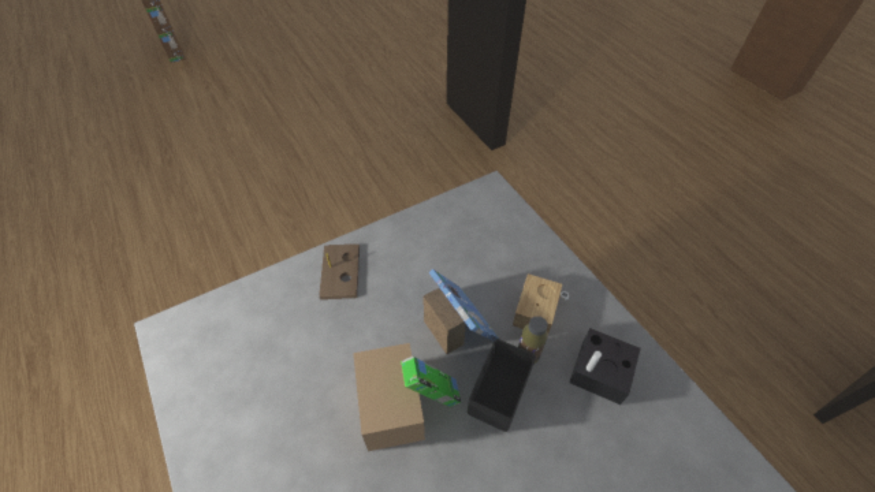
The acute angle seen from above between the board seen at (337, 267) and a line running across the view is 87°.
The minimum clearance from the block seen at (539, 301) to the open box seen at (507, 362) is 2.8 inches.
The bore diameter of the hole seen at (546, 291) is 1.4 inches.
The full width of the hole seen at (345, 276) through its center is 1.0 inches.
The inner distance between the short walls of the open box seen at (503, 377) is 4.7 inches.
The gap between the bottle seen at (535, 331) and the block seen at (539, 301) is 1.0 inches.
